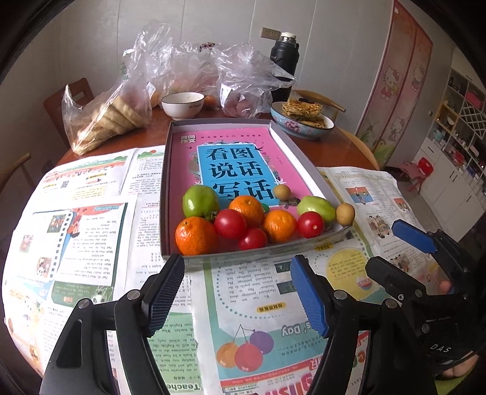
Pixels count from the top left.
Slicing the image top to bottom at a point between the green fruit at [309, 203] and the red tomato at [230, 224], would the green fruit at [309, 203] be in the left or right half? right
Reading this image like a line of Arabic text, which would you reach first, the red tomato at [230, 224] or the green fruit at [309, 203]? the green fruit
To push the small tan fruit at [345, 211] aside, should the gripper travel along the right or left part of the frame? right
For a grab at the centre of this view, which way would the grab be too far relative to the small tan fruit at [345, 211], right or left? left
